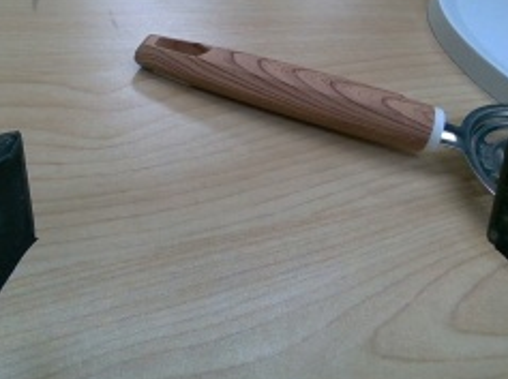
- Which side edge of the image, left or right, would the wooden handle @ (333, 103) reach first if pushed sideways along the shortest route out? Answer in JSON.
- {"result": "right"}
- Is the wooden handle closest to the right or left edge of the photo? Answer in JSON.
- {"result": "right"}
